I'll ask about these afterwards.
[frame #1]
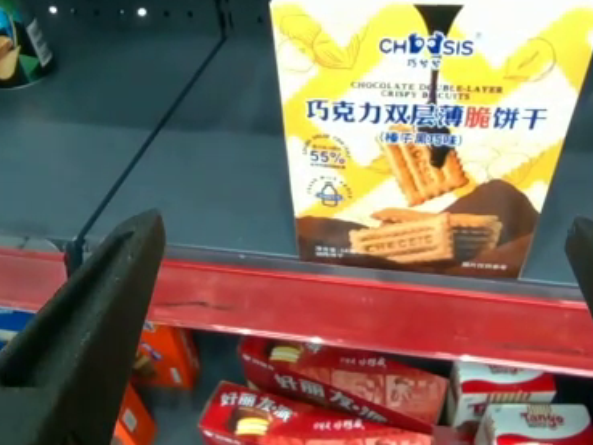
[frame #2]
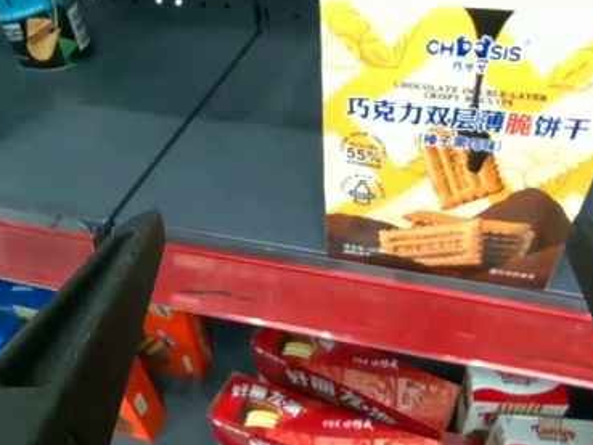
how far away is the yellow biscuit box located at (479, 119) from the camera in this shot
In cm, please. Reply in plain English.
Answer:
Looks like 19.7 cm.
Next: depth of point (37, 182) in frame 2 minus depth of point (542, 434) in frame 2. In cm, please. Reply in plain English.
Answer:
Roughly -11.2 cm.
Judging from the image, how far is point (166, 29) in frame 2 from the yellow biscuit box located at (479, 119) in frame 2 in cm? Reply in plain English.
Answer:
Straight line: 38.7 cm.
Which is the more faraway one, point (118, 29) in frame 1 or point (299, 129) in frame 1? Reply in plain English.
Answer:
My answer is point (118, 29) in frame 1.
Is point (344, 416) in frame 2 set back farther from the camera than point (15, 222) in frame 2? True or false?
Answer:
True.
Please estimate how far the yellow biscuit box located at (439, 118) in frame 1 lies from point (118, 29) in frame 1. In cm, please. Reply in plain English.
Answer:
They're about 41.5 cm apart.
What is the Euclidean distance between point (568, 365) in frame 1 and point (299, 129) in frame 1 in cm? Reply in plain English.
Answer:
About 17.9 cm apart.
